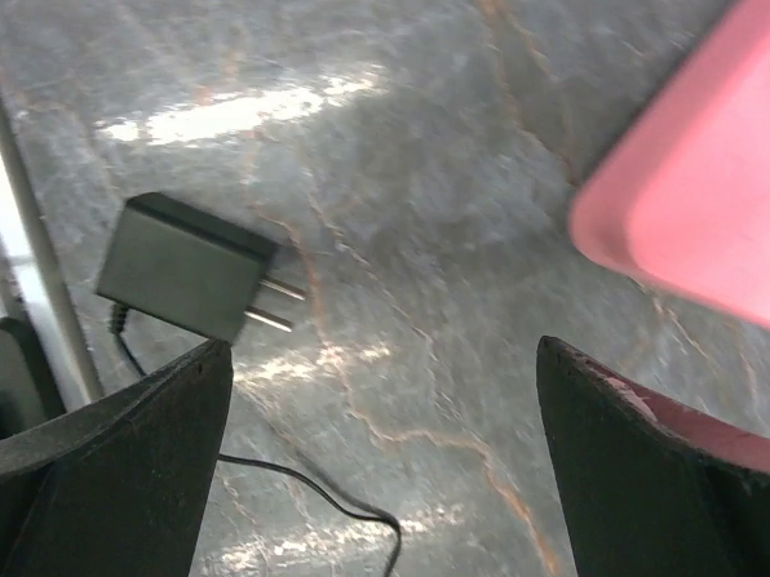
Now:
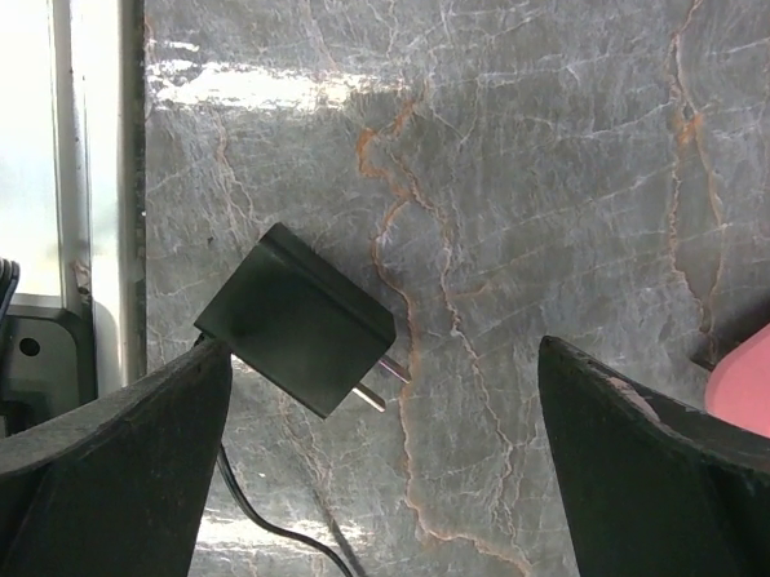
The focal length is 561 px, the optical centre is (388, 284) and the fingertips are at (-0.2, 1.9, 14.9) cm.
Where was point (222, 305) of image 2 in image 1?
[113, 270]
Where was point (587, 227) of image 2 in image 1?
[426, 117]
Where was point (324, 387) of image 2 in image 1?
[223, 319]
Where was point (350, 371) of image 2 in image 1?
[239, 297]
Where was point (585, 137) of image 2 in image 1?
[396, 35]
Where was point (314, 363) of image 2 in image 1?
[206, 299]
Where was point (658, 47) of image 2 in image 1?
out of view
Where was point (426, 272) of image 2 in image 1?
[297, 199]
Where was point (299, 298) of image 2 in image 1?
[172, 245]
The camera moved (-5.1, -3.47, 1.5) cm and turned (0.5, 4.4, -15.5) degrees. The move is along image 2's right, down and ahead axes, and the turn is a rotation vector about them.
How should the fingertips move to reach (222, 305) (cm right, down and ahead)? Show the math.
Same point in image 1: (113, 270)
Lens distortion: small
Without the rotation = (113, 270) rotated by (-0.5, -4.4, 15.5) degrees = (72, 192)
Disparity in x = 72 − 222 = -150 px
Pixels from centre = 72 − 388 = -316 px
Depth = (focal length × move right − pixels from centre × move ahead) ÷ disparity = (561 × (-5.1) − (-316) × 1.5) ÷ (-150) = (-2861.1 − (-474)) ÷ (-150) = -2387.1 ÷ (-150) = 15.9 cm
Right of the camera = (x − centre x) × depth ÷ focal length = (222 − 388) × 15.9 ÷ 561 = -4.7 cm
Down from the camera = (y − centre y) × depth ÷ focal length = (305 − 284) × 15.9 ÷ 561 = 0.6 cm
From the fingertips = (right, down, depth) − fingertips = (-4.7, 0.6, 15.9) − (-0.2, 1.9, 14.9) = (-4.5, -1.3, 1.0) cm
Between the fingers? no
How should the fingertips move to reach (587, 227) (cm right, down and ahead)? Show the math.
Same point in image 1: (426, 117)
Lens distortion: small
Without the rotation = (426, 117) rotated by (-0.5, -4.4, 15.5) degrees = (426, 133)
Disparity in x = 426 − 587 = -161 px
Pixels from centre = 426 − 388 = 38 px
Depth = (focal length × move right − pixels from centre × move ahead) ÷ disparity = (561 × (-5.1) − 38 × 1.5) ÷ (-161) = (-2861.1 − 57) ÷ (-161) = -2918.1 ÷ (-161) = 18.1 cm
Right of the camera = (x − centre x) × depth ÷ focal length = (587 − 388) × 18.1 ÷ 561 = 6.4 cm
Down from the camera = (y − centre y) × depth ÷ focal length = (227 − 284) × 18.1 ÷ 561 = -1.8 cm
From the fingertips = (right, down, depth) − fingertips = (6.4, -1.8, 18.1) − (-0.2, 1.9, 14.9) = (6.6, -3.7, 3.2) cm
Between the fingers? no
